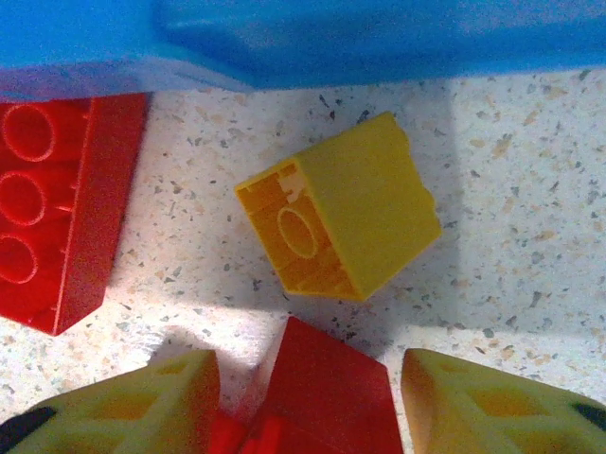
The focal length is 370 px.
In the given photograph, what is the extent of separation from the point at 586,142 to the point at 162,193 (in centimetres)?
11.1

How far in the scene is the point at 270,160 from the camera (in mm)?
99

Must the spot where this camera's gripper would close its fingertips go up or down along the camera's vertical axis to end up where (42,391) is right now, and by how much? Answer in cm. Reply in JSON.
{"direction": "down", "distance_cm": 2.1}

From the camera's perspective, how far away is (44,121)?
8.4cm

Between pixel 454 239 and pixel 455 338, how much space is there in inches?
1.15

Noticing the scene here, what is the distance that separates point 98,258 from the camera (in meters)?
0.099

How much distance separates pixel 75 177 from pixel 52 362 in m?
0.073

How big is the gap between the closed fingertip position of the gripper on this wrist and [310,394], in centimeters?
1.2

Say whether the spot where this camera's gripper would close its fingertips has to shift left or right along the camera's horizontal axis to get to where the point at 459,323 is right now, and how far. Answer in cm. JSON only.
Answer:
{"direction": "right", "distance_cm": 4.2}

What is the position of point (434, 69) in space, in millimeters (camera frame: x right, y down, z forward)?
(23, -28, 65)

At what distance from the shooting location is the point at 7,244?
0.302 ft

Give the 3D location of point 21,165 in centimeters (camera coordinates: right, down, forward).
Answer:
(-6.9, -1.6, 8.9)

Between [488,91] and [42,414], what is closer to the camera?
[42,414]

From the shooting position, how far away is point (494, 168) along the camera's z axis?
0.094 metres

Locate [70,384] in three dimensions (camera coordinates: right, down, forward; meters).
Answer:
(-0.080, 0.052, 0.125)

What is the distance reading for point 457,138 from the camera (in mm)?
93

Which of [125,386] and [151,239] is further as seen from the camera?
[151,239]

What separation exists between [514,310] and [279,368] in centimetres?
6.7

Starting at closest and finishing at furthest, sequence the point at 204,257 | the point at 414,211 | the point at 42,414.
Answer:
1. the point at 42,414
2. the point at 414,211
3. the point at 204,257

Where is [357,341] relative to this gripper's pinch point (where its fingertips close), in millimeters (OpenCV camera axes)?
(14, -2, 16)

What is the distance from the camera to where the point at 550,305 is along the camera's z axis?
100 mm

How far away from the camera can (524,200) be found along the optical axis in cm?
9.4

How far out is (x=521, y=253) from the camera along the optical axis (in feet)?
0.321

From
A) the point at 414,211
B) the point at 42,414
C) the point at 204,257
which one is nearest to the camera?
the point at 42,414

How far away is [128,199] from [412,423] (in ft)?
0.313

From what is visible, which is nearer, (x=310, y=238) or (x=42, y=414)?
(x=42, y=414)
